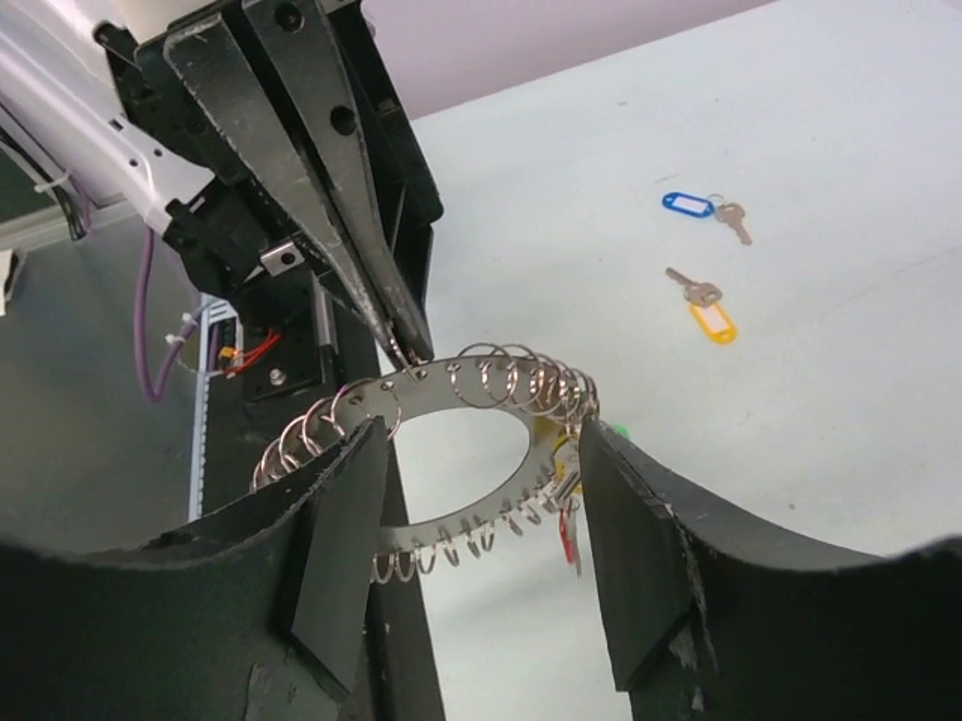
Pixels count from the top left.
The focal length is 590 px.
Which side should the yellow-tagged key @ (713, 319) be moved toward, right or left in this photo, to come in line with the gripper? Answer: Left.
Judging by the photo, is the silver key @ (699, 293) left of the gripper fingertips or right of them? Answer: Right.
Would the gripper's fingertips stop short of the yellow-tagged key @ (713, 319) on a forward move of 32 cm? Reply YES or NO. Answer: NO.
